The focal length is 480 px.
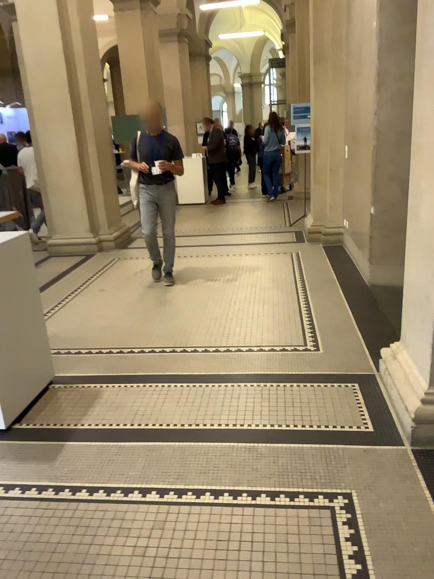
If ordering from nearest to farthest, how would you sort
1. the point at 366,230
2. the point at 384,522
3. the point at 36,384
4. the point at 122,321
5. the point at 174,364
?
the point at 384,522, the point at 36,384, the point at 174,364, the point at 122,321, the point at 366,230

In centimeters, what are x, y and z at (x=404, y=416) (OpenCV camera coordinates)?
(92, 63, 237)

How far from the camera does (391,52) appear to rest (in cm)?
407

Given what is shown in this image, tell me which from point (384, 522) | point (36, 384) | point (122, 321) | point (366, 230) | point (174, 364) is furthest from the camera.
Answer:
point (366, 230)

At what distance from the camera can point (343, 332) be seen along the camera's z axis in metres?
3.63

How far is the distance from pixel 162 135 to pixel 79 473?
3.44 m

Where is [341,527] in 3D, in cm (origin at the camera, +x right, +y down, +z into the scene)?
(48, 93, 188)

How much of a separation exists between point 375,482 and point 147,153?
367 cm

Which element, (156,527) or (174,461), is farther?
(174,461)

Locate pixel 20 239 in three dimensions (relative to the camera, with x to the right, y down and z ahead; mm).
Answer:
(-1162, -282, 2838)

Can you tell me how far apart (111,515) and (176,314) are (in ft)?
7.50

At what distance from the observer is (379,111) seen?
4199 mm

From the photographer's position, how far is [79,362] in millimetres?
3408

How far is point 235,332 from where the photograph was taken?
12.3 ft

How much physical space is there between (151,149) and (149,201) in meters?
0.51

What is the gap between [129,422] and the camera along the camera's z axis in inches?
104

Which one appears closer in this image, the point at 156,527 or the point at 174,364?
the point at 156,527

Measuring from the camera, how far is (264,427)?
8.33ft

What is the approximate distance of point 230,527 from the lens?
190cm

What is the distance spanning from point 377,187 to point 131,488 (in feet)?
11.2

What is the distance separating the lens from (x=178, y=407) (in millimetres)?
2781

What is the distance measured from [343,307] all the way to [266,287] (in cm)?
87

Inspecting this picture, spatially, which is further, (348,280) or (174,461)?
(348,280)
